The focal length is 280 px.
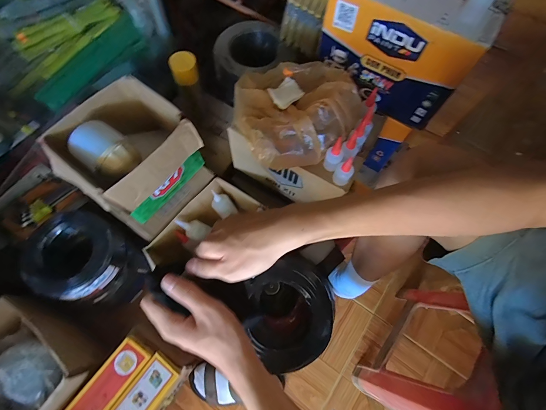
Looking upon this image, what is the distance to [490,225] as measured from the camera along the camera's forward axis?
10.73 inches

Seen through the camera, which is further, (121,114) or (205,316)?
(121,114)

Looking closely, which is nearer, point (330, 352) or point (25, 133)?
point (25, 133)

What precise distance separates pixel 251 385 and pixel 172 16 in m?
1.31

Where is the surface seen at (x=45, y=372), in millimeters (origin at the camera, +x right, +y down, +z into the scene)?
(-524, 386, 643)

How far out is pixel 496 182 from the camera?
0.26 meters

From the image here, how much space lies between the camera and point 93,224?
0.73m

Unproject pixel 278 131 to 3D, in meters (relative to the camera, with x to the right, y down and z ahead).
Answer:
(0.011, -0.136, 0.519)

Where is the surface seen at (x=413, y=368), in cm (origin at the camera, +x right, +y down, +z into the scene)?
(41.0, 47.9, 81.9)

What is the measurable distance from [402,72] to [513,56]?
0.947 ft

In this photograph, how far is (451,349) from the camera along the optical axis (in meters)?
0.85

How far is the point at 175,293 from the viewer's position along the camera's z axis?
0.31 m

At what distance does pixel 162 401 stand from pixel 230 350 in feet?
1.70

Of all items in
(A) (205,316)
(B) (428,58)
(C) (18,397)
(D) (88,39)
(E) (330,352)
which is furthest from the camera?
(E) (330,352)

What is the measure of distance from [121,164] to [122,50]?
0.38 m

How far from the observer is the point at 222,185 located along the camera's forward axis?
0.75m

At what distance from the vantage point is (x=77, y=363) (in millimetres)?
620

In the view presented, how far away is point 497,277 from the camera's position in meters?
0.35

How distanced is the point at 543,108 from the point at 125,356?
1652mm

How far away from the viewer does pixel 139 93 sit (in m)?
0.62

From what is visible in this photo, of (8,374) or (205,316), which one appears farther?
(8,374)

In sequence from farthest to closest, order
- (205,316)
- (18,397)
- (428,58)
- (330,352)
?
(330,352) > (18,397) > (428,58) > (205,316)

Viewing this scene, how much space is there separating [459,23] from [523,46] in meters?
0.27
